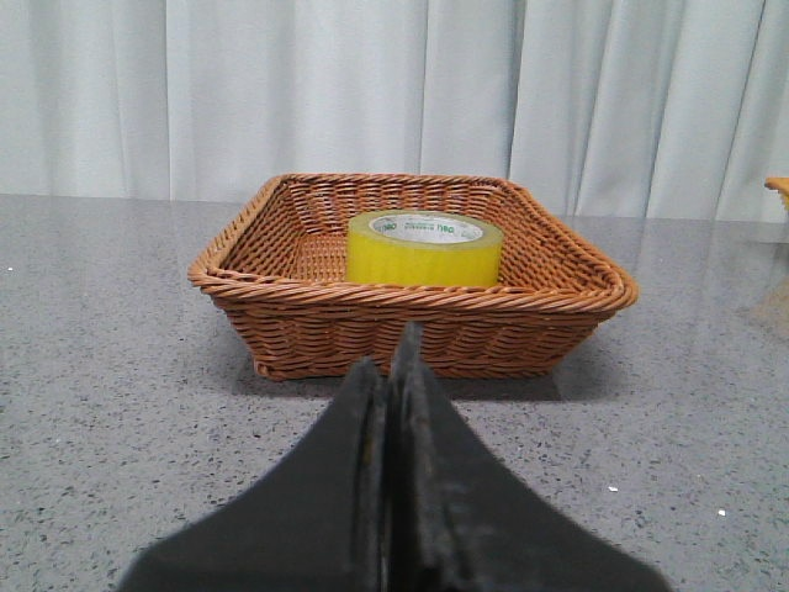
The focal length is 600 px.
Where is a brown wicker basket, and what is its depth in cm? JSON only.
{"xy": [560, 308], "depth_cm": 30.5}
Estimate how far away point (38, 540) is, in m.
0.226
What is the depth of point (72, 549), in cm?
22.3
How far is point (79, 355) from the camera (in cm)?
36.7
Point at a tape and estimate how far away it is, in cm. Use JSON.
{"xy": [403, 247], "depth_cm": 38.3}
